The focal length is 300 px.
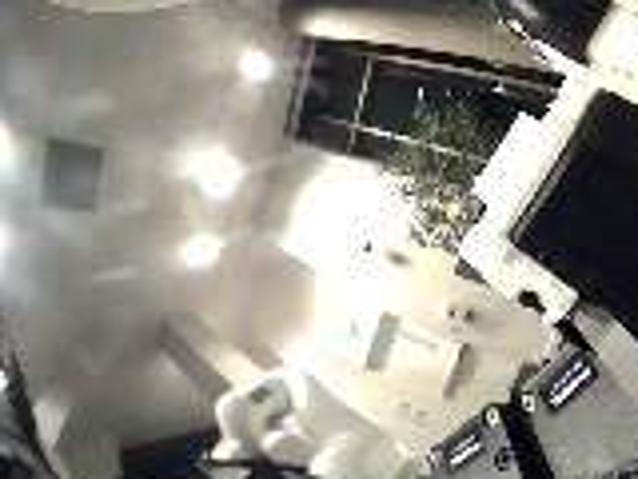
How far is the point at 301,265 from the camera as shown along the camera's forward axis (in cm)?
381.7

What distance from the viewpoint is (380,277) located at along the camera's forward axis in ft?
10.87

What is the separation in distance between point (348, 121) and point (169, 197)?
82.19 inches

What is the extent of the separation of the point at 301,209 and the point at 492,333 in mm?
2482

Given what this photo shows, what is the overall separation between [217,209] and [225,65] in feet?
4.77

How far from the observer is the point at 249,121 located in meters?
3.20

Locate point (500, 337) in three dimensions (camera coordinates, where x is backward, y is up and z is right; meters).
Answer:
(-2.784, -1.118, 1.729)

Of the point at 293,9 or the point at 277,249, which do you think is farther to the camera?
the point at 277,249

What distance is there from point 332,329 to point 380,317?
1.893ft

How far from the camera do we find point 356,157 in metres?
3.45

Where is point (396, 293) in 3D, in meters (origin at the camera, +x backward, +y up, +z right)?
(-3.249, -0.591, 0.786)

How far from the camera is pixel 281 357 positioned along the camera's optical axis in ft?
13.22

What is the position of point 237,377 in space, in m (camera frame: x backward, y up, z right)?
(-3.106, -1.366, -0.868)

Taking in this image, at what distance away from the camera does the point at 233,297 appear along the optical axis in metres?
3.99

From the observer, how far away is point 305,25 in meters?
2.66

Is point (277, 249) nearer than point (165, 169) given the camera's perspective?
No

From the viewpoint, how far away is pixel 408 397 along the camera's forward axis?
3.32 metres

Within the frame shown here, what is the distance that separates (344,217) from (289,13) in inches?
89.82

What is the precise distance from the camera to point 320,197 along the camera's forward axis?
11.591 feet

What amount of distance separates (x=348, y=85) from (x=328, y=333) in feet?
9.61
